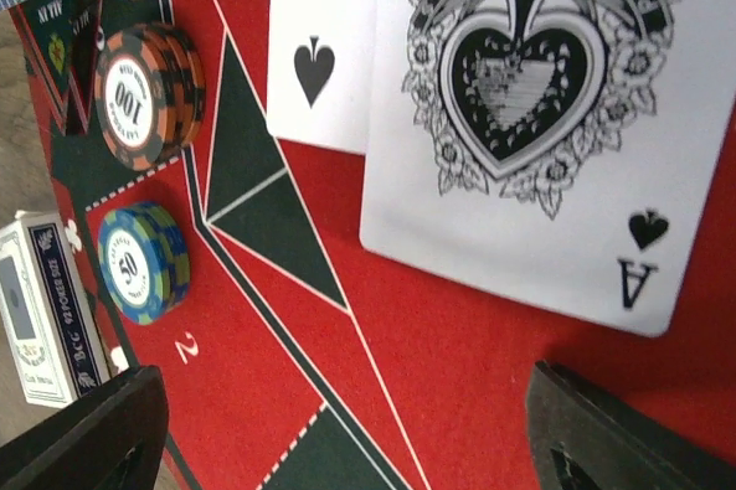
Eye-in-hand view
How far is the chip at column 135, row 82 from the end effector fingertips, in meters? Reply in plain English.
The distance from the fingertips to the chip at column 135, row 82 is 0.105 m.
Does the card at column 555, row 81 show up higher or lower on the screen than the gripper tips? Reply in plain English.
The card at column 555, row 81 is higher in the picture.
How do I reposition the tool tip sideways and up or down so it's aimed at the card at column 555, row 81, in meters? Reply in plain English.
Aiming the tool tip at the card at column 555, row 81 without moving forward requires 0.035 m to the right and 0.058 m up.
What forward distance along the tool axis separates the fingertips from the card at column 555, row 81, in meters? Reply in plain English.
In the pointing direction, the distance still to close between the jaws and the card at column 555, row 81 is 0.012 m.
